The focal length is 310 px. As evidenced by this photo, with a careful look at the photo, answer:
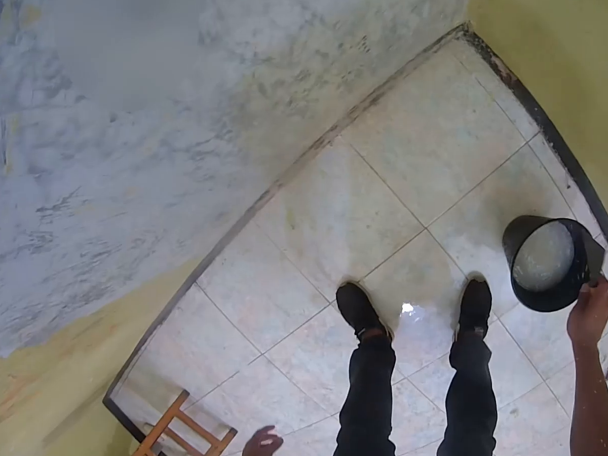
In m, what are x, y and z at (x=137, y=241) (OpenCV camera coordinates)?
(-0.282, 0.020, 0.470)

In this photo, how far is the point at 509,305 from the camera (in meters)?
0.79

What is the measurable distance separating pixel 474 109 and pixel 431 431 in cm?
121.1

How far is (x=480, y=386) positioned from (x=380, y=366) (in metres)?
0.28

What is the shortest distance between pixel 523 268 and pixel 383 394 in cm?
48.1

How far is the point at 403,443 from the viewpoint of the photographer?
106.2 cm

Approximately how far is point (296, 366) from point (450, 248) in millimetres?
725

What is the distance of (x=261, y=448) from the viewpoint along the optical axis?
498 mm

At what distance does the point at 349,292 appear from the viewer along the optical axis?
3.050 ft

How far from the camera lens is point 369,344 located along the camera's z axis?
808mm

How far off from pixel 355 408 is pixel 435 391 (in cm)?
47.8

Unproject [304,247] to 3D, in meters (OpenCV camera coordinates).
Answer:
(0.001, 0.061, 0.979)

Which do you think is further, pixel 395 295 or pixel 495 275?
pixel 395 295

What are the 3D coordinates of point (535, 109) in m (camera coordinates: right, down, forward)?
(0.596, -0.330, 0.612)

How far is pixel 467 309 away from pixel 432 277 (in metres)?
0.15

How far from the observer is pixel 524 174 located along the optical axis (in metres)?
0.70

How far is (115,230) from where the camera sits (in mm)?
380

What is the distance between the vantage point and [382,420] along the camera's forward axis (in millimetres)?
628

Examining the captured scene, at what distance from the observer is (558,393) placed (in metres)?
0.77
